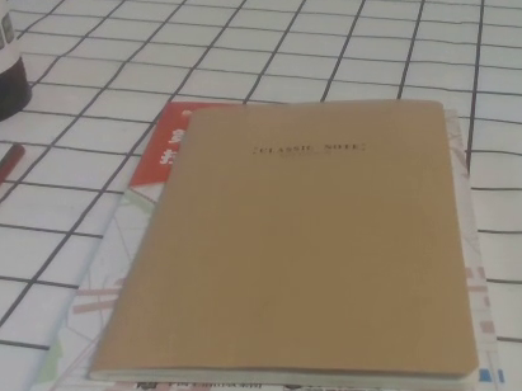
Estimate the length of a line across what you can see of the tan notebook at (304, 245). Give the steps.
Physical size ≈ 14.3 cm
Edge pixels: (141, 245), (460, 245)
Size in the image = 460 - 141 = 319 px
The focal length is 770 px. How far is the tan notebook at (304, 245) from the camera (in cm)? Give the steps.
Distance = focal length · physical size / size in the image = 770 · 14.3 / 319 = 34.5 cm
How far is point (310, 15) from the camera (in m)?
0.64
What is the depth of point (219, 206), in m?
0.37
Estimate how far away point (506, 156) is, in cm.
45.7
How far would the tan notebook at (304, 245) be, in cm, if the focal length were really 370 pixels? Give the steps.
Distance = focal length · physical size / size in the image = 370 · 14.3 / 319 = 16.6 cm
